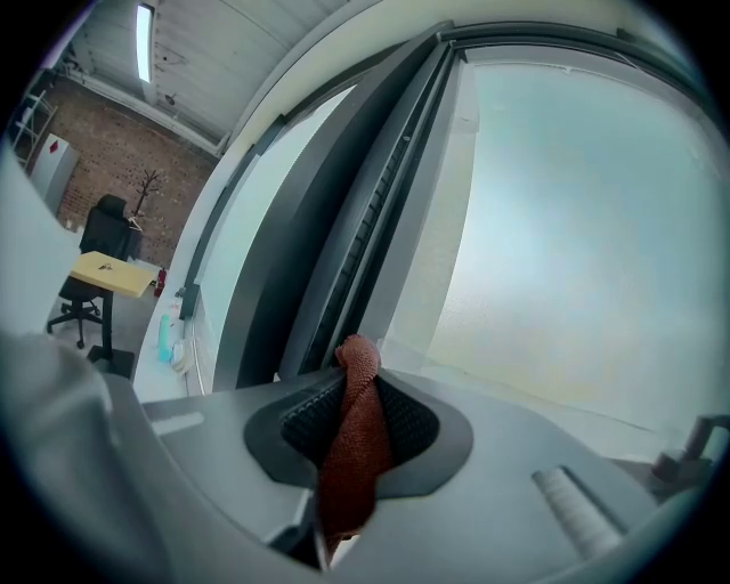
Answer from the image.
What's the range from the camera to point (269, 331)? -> 128 mm
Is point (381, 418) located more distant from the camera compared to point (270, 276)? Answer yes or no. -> no
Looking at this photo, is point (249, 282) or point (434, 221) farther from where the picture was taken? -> point (434, 221)
